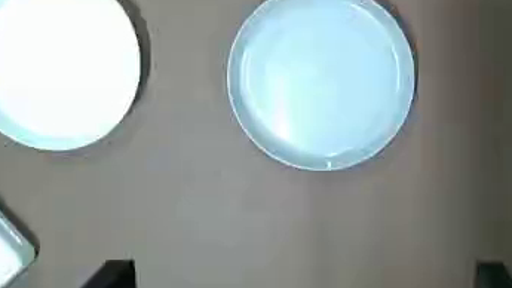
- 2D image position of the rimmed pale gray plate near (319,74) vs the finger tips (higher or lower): higher
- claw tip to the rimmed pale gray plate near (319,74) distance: 43 centimeters
